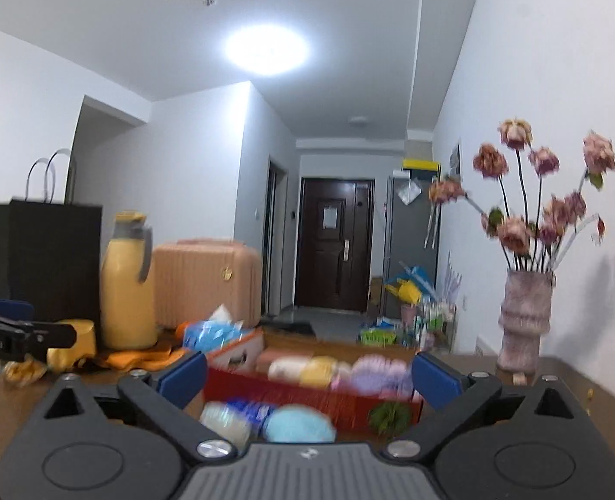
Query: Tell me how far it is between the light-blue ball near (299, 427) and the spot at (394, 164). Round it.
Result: 4.9 metres
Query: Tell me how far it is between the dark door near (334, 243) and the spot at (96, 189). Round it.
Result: 3.6 metres
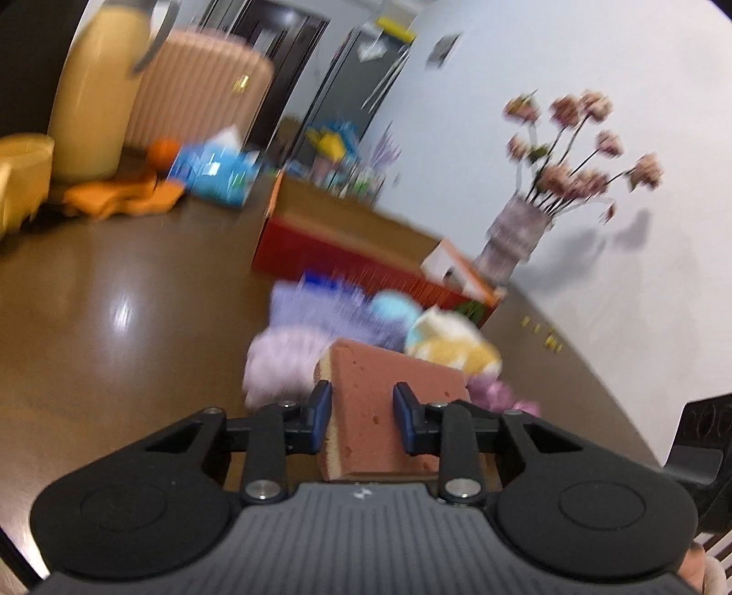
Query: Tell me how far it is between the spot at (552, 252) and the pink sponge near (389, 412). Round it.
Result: 1.0 metres
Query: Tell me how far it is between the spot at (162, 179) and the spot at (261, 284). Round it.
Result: 0.3 metres
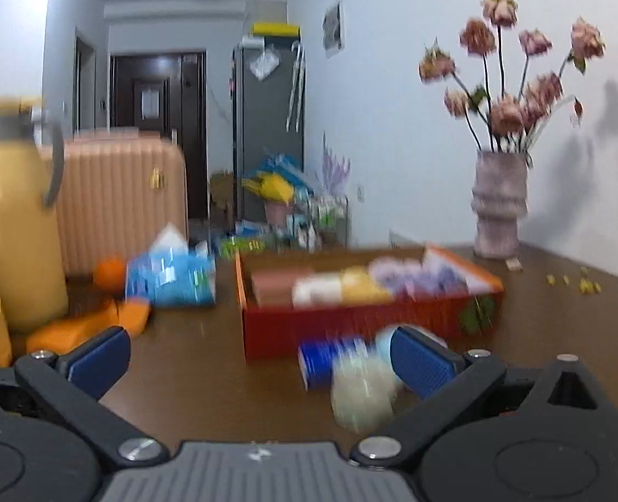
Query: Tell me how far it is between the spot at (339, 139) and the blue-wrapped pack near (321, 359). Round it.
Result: 2.2 metres
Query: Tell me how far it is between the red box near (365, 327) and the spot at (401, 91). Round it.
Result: 1.5 metres
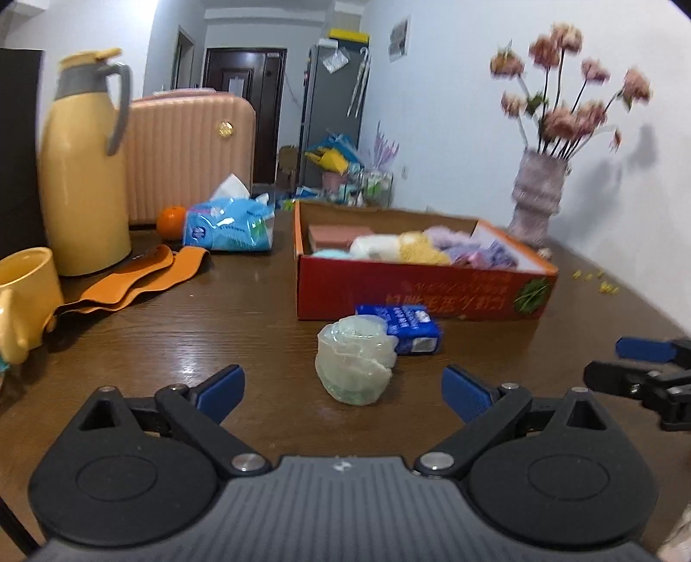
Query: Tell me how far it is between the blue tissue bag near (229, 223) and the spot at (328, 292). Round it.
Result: 0.2 metres
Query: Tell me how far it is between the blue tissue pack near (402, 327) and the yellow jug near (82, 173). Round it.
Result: 0.4 metres
